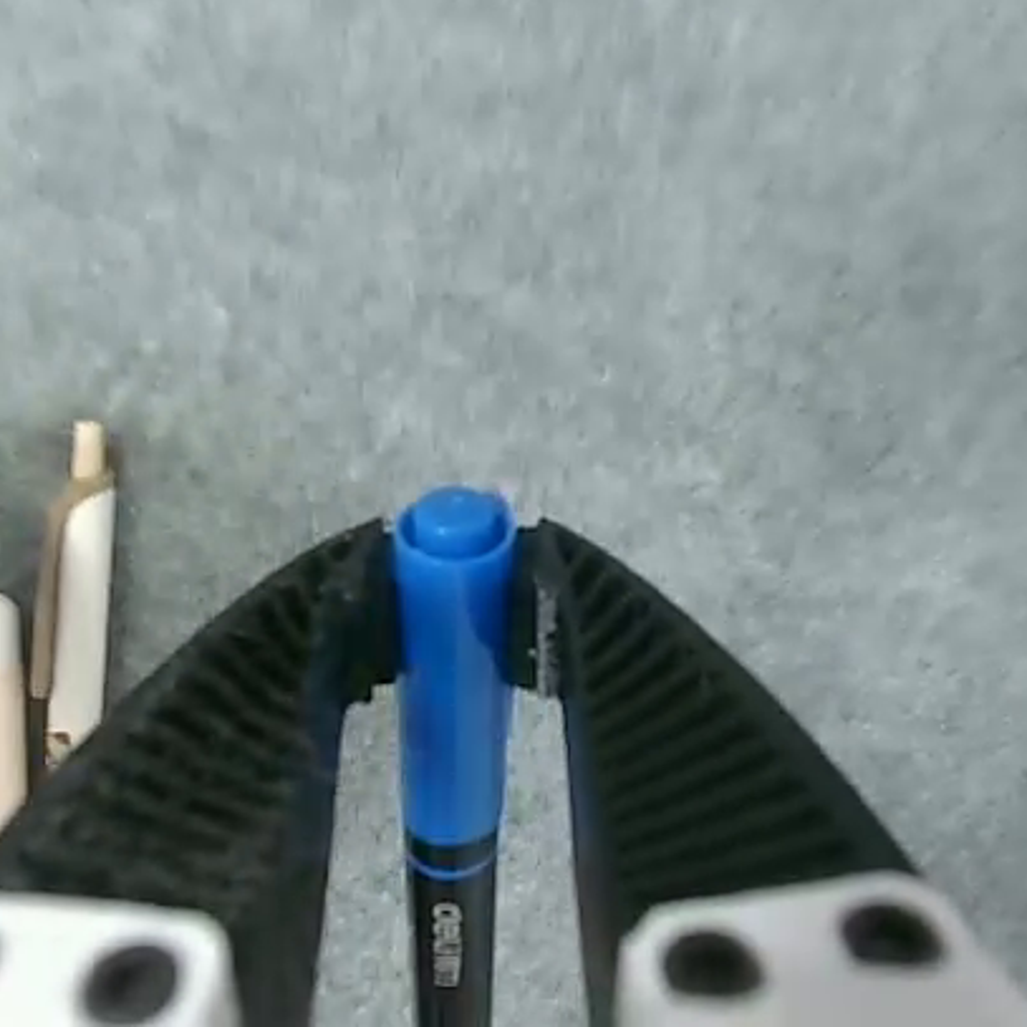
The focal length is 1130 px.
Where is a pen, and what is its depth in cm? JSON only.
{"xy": [74, 574], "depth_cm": 24.5}
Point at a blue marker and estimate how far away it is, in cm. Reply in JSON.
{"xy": [455, 533], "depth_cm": 12.6}
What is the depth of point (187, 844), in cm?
8.7
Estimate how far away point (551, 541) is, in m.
0.133
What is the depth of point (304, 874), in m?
0.094
